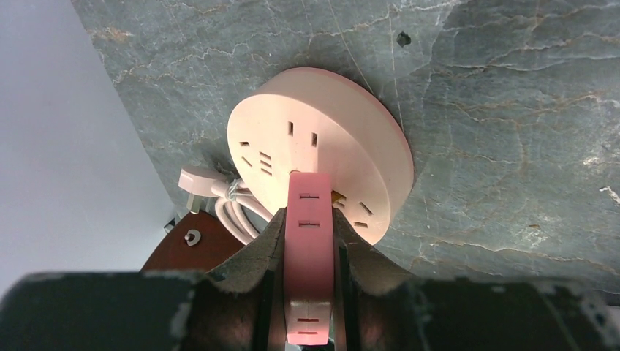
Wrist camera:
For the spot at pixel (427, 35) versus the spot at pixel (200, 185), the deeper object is the spot at pixel (200, 185).
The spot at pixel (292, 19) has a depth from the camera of 14.1 centimeters.
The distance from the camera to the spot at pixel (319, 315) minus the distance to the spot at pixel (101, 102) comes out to -23.7 centimeters.
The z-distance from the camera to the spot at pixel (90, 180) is 37.3 centimeters.
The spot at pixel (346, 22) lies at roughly 12.8 centimeters from the camera.
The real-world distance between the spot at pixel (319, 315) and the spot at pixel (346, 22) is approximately 11.3 centimeters.
